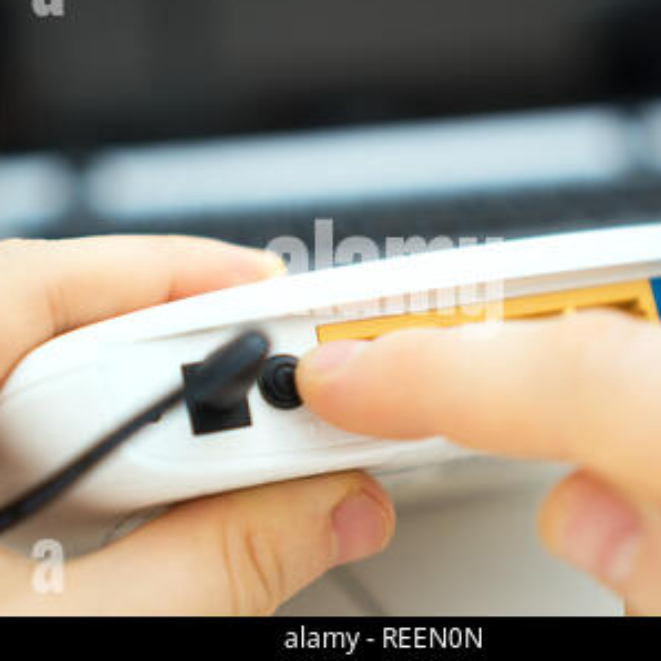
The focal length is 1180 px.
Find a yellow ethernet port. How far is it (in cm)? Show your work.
Position in the image: (504, 311)
Endpoints: (318, 333), (651, 293)
Size in the image = √((651 - 318)² + (333 - 293)²) = 335 px
Real size ≈ 5.6 cm
Distance from the camera = focal length · real size / size in the image = 1180 · 5.6 / 335 = 19.7 cm
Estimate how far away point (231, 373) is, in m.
0.176
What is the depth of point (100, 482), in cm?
18.3
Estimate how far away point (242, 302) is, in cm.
18.4
